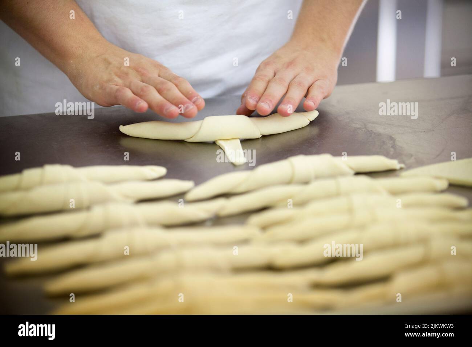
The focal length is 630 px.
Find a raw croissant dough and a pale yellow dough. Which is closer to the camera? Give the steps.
Raw croissant dough: pixel (130, 240), depth ≈ 57.4 cm
Pale yellow dough: pixel (289, 172), depth ≈ 67.3 cm
Comparison: 57.4 < 67.3
Closer to the camera: raw croissant dough
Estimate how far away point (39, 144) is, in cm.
76.0
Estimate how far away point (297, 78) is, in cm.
83.7
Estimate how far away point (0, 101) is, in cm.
94.7
